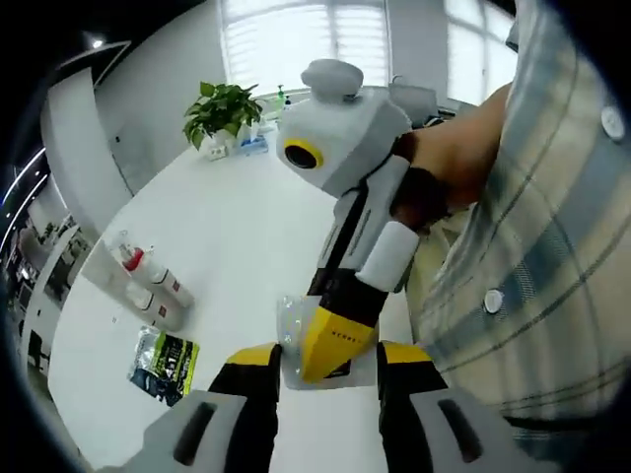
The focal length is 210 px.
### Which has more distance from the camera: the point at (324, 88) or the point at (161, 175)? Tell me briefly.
I'd go with the point at (161, 175).

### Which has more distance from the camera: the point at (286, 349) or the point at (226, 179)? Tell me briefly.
I'd go with the point at (226, 179).

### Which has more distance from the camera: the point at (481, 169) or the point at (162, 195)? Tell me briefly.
I'd go with the point at (162, 195).

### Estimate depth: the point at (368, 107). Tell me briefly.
I'd estimate 92 mm.

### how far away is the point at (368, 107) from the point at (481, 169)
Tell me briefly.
Estimated: 81 mm.

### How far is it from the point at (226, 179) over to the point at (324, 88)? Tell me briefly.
614 mm

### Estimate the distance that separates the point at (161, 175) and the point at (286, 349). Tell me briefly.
I'd say 1191 mm.

